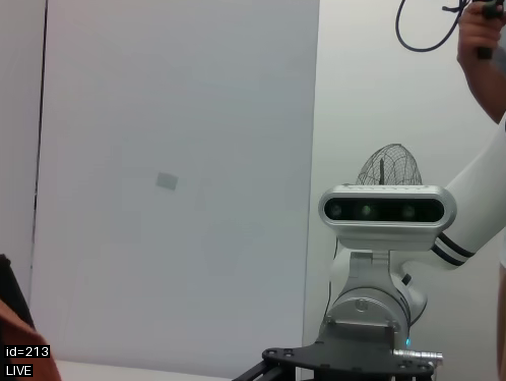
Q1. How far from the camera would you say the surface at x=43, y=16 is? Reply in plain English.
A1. The surface at x=43, y=16 lies at roughly 0.869 meters from the camera.

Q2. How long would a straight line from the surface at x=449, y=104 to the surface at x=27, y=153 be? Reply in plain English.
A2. The 3D distance between the surface at x=449, y=104 and the surface at x=27, y=153 comes to 1.763 meters.

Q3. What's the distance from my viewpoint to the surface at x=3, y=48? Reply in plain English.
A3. From where the picture was taken, the surface at x=3, y=48 is about 0.787 meters away.

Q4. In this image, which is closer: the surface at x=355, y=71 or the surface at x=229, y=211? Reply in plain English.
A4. Weighing the surface at x=355, y=71 against the surface at x=229, y=211 for camera distance, the nearer is the surface at x=229, y=211.

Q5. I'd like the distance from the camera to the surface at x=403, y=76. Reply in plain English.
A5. Relative to the camera, the surface at x=403, y=76 sits at a depth of 2.280 meters.

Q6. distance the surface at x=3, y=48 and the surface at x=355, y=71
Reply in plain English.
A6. Measured in 3D, the distance from the surface at x=3, y=48 to the surface at x=355, y=71 is 1.687 meters.

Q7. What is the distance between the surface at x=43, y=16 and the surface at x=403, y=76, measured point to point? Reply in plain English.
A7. The vector from the surface at x=43, y=16 to the surface at x=403, y=76 has a length of 1.650 meters.

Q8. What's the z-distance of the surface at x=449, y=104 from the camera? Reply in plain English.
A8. From where the picture was taken, the surface at x=449, y=104 is about 2.264 meters away.

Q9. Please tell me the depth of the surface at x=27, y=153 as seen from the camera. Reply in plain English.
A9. The surface at x=27, y=153 is at a depth of 0.849 meters.

